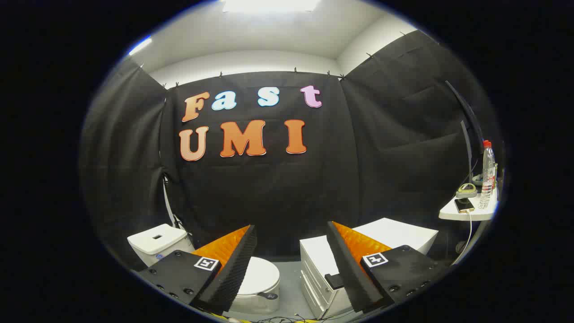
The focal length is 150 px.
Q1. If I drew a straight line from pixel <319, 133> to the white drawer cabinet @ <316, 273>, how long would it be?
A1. 1.130 m.

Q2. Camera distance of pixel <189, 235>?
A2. 1.146 m.

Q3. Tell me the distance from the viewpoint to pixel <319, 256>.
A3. 0.438 m.

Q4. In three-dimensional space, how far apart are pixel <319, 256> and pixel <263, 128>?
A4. 1.072 m.

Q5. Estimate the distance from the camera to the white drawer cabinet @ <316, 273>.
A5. 0.362 m.

